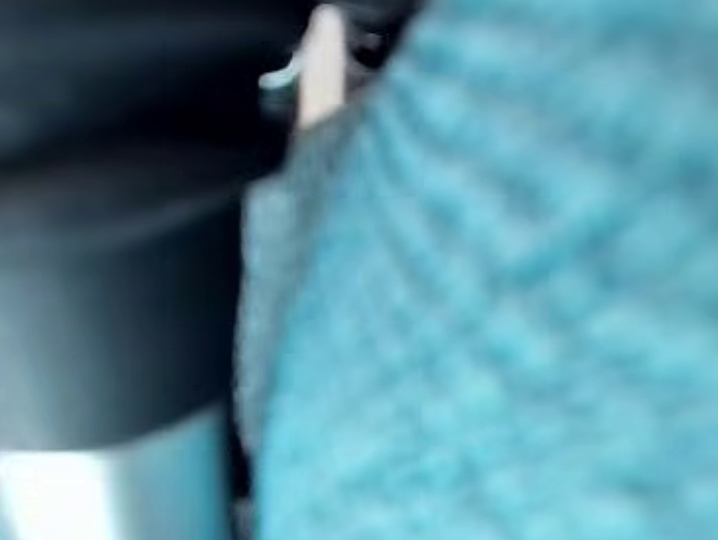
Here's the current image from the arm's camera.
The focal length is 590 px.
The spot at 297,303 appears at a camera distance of 6.8 cm.
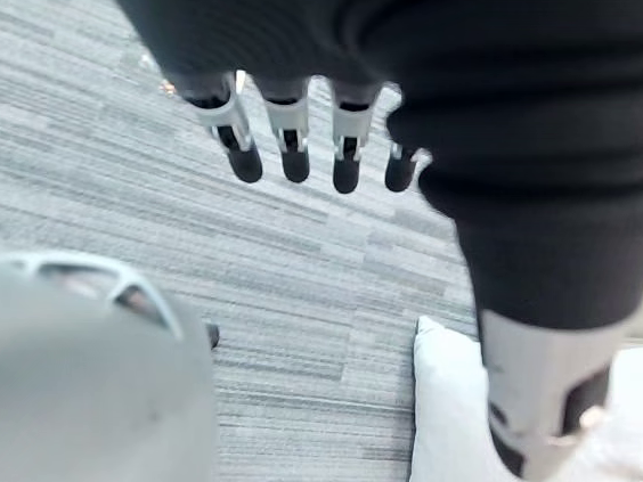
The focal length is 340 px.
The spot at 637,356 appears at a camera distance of 40.6 cm.
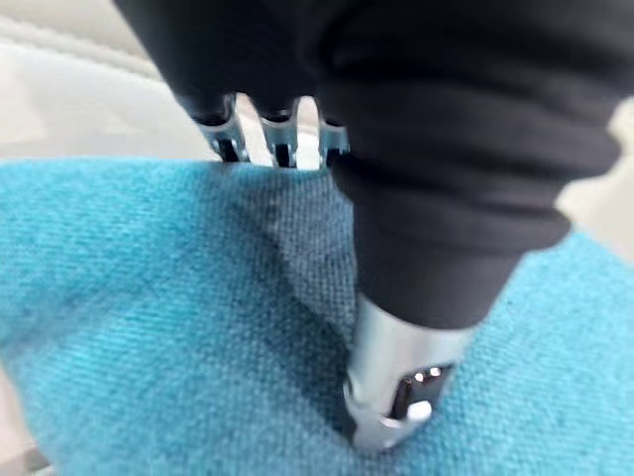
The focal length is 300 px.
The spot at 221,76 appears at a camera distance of 7.3 cm.
